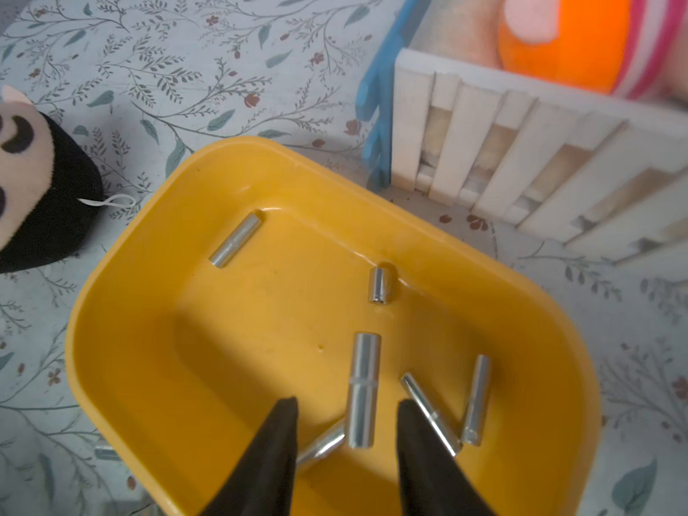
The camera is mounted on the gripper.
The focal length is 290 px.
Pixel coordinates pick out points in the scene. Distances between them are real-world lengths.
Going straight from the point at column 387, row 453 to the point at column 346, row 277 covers 10.6 cm.
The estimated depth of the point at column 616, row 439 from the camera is 16.5 cm.
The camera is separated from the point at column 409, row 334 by 19.3 cm.
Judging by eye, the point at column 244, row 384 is 19.9 cm from the camera.
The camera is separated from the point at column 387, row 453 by 17.6 cm.
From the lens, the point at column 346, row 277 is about 21.0 cm away.
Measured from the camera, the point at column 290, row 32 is 29.9 cm away.
